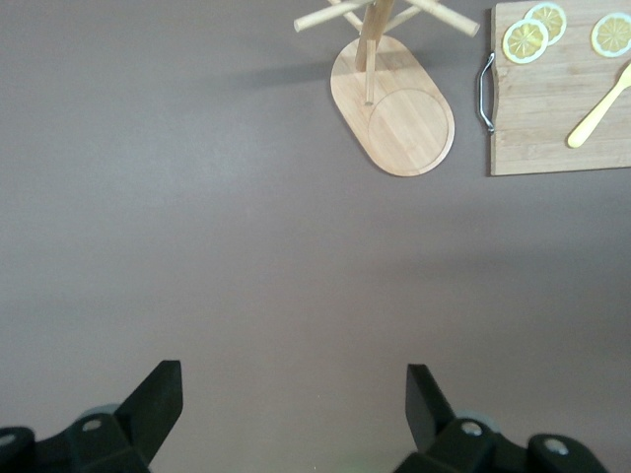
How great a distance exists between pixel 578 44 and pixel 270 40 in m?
0.440

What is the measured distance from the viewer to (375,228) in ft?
1.974

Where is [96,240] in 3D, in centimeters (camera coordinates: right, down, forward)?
(-36.1, 0.0, 61.5)

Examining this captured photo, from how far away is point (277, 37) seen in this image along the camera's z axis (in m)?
0.563

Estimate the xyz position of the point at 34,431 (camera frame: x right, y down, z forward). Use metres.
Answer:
(-0.502, 0.336, 0.670)

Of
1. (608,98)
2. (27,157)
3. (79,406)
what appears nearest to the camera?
(608,98)

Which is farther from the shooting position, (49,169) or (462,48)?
(49,169)

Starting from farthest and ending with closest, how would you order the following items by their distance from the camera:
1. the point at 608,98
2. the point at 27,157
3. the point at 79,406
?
the point at 79,406, the point at 27,157, the point at 608,98

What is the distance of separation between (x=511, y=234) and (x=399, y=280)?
189 mm

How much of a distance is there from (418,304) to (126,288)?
47.9 cm

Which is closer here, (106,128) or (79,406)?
(106,128)

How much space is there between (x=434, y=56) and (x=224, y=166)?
355 mm

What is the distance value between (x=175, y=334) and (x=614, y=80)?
772mm

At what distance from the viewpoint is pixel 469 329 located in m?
0.622

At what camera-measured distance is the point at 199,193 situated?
1.969 ft

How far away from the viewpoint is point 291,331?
0.631m

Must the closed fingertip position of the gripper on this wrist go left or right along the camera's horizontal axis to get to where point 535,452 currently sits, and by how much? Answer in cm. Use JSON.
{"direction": "right", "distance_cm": 6.5}

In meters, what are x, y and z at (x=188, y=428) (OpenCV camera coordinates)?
(-0.227, 0.327, 0.662)

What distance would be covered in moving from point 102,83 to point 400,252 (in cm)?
53.0

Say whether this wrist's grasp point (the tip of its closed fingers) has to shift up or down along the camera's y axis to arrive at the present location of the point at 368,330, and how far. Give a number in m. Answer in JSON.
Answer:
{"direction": "down", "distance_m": 0.085}

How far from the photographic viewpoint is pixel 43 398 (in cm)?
66.0

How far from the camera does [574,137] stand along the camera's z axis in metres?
0.551

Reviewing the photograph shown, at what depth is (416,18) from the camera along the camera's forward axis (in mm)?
554

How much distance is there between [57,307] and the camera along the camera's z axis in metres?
0.634

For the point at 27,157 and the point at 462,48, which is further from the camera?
the point at 27,157

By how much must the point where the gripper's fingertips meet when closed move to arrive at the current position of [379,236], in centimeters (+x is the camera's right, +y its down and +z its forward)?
(10.6, -7.0, 43.9)

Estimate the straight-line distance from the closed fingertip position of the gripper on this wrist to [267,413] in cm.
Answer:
54.8
